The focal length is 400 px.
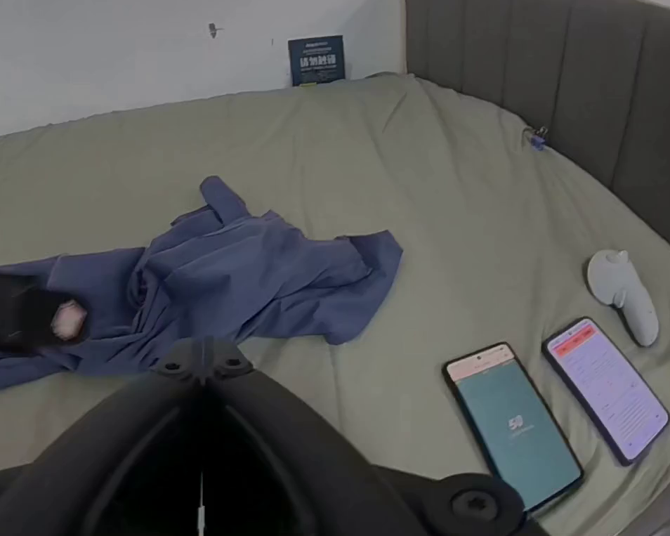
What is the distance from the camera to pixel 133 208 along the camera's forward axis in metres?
0.554

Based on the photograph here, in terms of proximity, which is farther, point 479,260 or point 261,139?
point 261,139

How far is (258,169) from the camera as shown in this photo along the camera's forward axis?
0.649 m

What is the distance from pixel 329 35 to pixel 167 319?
1.035m

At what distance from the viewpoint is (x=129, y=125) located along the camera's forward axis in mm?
839

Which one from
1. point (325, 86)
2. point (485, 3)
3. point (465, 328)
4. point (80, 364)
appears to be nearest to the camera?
point (80, 364)

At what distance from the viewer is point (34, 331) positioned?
18.8cm

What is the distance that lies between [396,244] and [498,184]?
234mm

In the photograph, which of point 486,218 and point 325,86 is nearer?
point 486,218

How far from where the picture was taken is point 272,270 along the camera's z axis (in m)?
0.399

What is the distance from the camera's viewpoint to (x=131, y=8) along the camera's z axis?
32.57 inches

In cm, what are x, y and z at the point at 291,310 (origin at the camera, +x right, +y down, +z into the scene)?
(-4.1, 4.2, 39.7)

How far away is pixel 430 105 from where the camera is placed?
818mm

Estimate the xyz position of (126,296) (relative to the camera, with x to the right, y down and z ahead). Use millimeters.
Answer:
(-223, 39, 397)

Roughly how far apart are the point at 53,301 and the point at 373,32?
1.208 m

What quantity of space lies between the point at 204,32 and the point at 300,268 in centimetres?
91.0

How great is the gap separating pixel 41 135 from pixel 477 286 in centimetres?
103.9

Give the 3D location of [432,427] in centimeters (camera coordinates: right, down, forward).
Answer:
(9.1, 13.9, 33.8)

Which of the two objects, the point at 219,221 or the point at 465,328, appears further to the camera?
the point at 219,221

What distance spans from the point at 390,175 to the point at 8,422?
0.600 meters

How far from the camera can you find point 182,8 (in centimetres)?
88.3

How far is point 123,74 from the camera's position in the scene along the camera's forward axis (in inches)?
36.93

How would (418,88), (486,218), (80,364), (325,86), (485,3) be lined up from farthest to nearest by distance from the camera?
1. (325,86)
2. (418,88)
3. (485,3)
4. (486,218)
5. (80,364)
